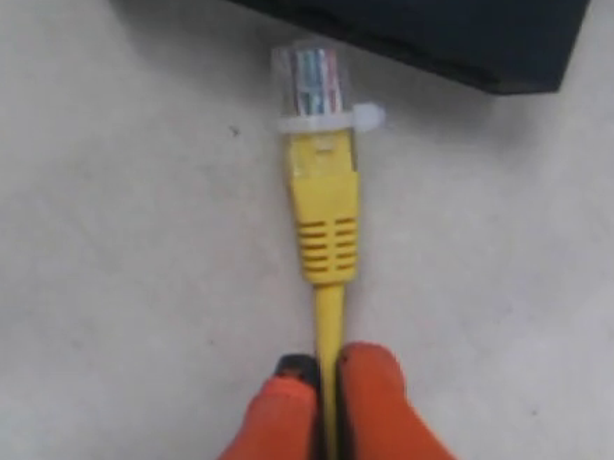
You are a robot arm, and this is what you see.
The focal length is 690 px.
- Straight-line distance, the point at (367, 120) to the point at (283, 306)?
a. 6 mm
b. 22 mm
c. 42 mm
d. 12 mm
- c. 42 mm
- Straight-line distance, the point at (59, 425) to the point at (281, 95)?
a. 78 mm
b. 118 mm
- a. 78 mm
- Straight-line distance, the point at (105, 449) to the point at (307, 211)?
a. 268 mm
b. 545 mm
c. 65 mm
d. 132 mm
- c. 65 mm
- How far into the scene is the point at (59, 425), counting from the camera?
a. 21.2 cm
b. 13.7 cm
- b. 13.7 cm
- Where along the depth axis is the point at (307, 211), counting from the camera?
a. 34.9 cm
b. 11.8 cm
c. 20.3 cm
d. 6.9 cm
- b. 11.8 cm
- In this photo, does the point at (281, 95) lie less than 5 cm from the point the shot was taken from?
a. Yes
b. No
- b. No
